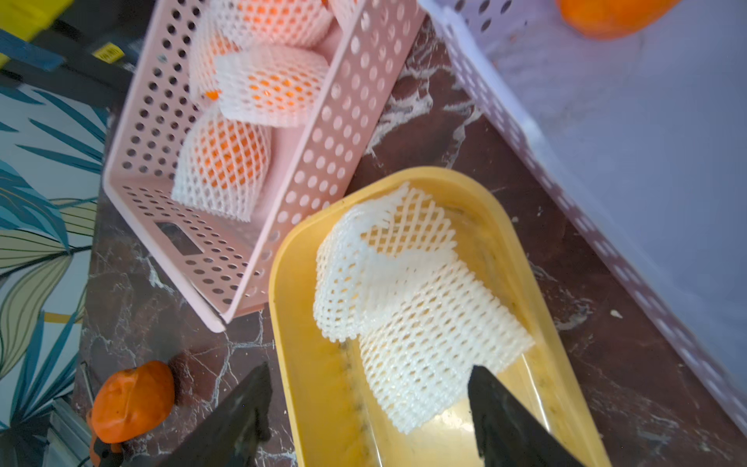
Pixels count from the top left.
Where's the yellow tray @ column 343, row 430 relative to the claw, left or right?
Confirmed: left.
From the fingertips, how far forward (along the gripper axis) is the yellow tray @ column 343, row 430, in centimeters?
Looks like 5.4 centimeters.
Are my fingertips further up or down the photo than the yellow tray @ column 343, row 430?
In the photo, the fingertips appear further up.
